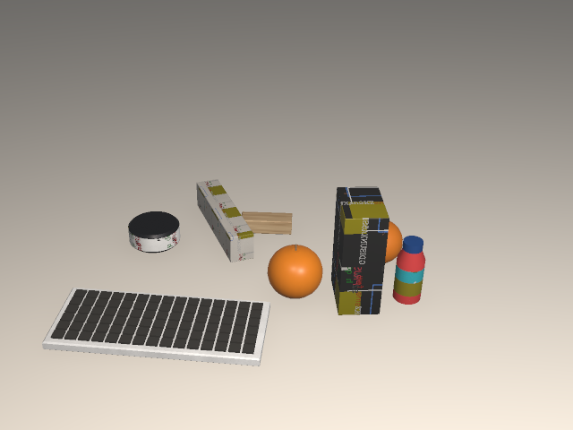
How far is the box at <359, 250> from where the picture was taken, in meters? Answer in JSON. -> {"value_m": 1.09}
What's the 3D distance the box at <359, 250> to the block at <269, 222>, in meters? Answer in JSON. -> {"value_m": 0.27}
Tell which is farther away: the spot at <311, 135> or the can at <154, 232>. Answer in JSON. -> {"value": "spot at <311, 135>"}
Distance from camera to the spot at <216, 4> minus distance to the spot at <149, 252>: what is it, in meters? Answer in JSON. -> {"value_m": 1.28}
Of the spot at <89, 325> and the block at <269, 222>, is the latter farther from the camera? Answer in JSON. -> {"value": true}
Looking at this photo, what's the depth of the spot at <169, 330>, in meters? Answer in JSON. -> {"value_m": 1.09}
